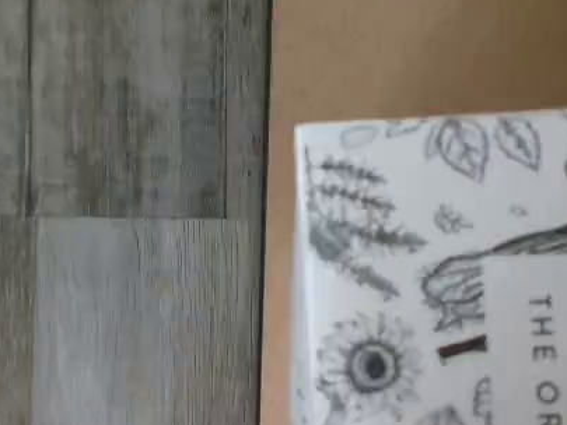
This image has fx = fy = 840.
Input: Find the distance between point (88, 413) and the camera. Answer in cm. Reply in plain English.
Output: Point (88, 413) lies at roughly 36.2 cm from the camera.
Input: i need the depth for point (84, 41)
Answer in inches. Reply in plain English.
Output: In this image, the depth of point (84, 41) is roughly 15.1 in.
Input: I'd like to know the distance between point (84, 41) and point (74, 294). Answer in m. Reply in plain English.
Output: The actual distance between point (84, 41) and point (74, 294) is close to 0.113 m.
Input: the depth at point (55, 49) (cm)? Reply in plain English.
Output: Point (55, 49) is at a depth of 38.2 cm.
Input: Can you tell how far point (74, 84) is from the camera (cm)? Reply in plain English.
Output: Measured from the camera, point (74, 84) is 38.0 cm away.
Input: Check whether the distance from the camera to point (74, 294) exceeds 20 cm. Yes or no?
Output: yes
